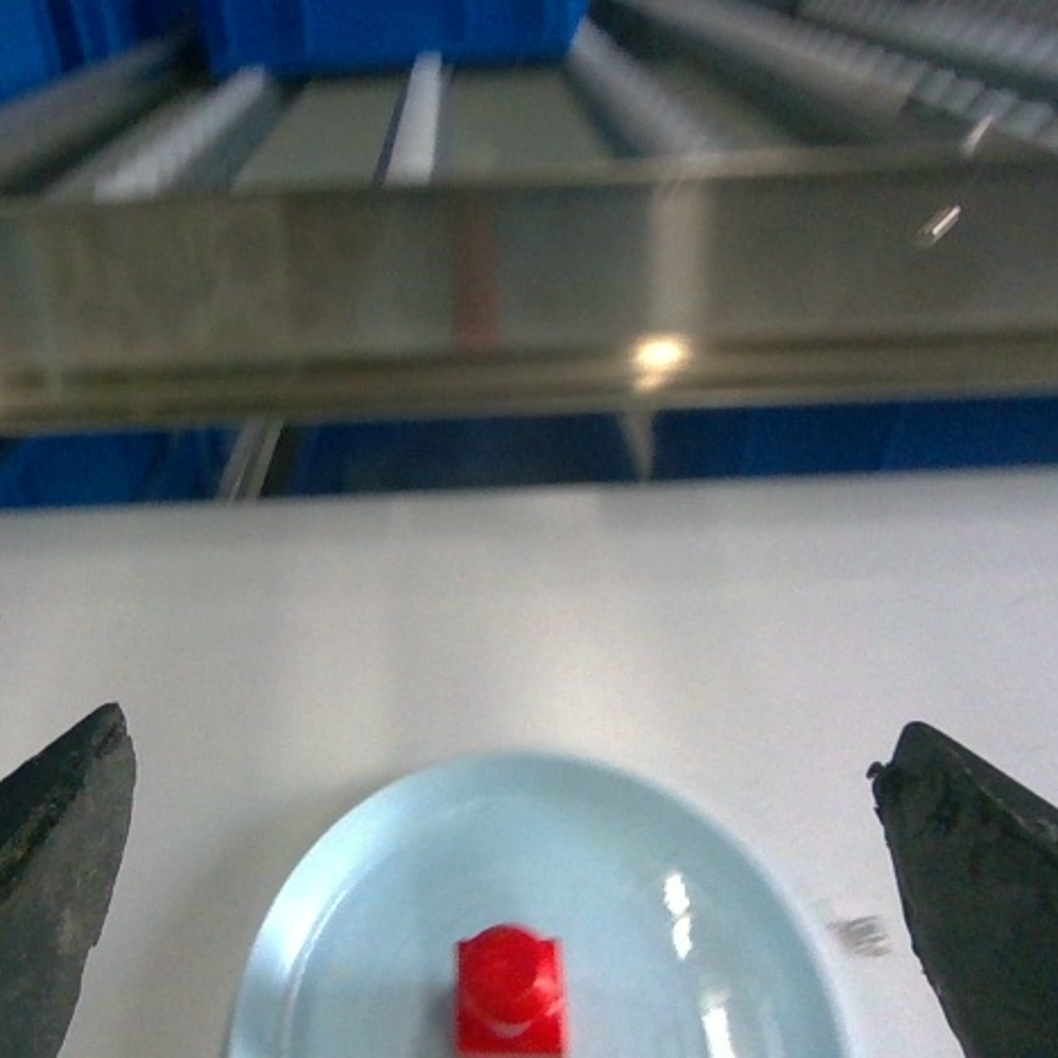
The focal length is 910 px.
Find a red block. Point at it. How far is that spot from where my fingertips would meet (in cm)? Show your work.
Where the fingertips would meet: at (509, 736), depth ≈ 10.1 cm
Red block: at (509, 989), depth ≈ 25.2 cm
Ahead = object depth − fingertip depth = 25.2 − 10.1 = 15.1 cm
Right of the fingertips ≈ 1.3 cm
Down from the fingertips ≈ 10.5 cm
Total distance = √(ahead² + right² + down²) = √(15.1² + 1.3² + 10.5²) = 18.4 cm
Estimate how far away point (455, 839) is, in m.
0.34
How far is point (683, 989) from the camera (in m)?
0.29
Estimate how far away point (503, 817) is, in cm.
34.3
